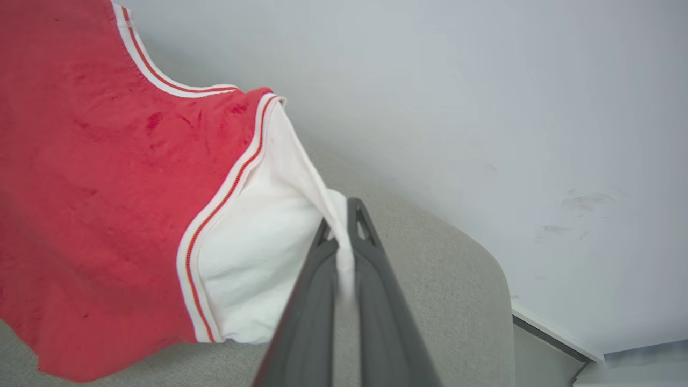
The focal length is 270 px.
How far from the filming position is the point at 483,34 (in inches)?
16.36

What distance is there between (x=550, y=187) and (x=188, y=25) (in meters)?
0.871

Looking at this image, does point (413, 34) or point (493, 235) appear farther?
point (493, 235)

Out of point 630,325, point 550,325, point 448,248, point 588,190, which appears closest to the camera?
point 448,248

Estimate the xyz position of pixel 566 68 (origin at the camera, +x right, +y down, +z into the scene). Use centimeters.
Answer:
(35.3, -19.5, 40.2)

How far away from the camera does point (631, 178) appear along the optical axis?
1.511 ft

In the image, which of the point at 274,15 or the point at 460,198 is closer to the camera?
the point at 274,15

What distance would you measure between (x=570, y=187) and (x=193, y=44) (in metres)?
0.894

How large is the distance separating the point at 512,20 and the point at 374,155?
1.154 feet

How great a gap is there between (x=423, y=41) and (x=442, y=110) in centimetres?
13.3

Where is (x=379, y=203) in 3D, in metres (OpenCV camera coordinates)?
(0.061, 0.020, 0.437)

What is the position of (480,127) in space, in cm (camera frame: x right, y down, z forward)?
(26.6, -12.5, 50.8)

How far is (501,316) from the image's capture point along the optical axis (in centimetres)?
40.1

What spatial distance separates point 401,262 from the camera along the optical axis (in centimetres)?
37.9

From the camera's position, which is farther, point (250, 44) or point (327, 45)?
point (250, 44)

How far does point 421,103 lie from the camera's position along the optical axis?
1.706 feet

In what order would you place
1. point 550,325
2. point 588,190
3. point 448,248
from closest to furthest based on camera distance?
point 448,248 < point 588,190 < point 550,325

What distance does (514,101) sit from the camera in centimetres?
45.9

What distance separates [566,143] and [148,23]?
3.160 feet

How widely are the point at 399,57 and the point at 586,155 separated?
38.7 centimetres

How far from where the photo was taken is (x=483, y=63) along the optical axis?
441 mm

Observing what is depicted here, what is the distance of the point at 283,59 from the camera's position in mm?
565

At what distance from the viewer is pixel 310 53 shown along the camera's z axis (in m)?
0.535
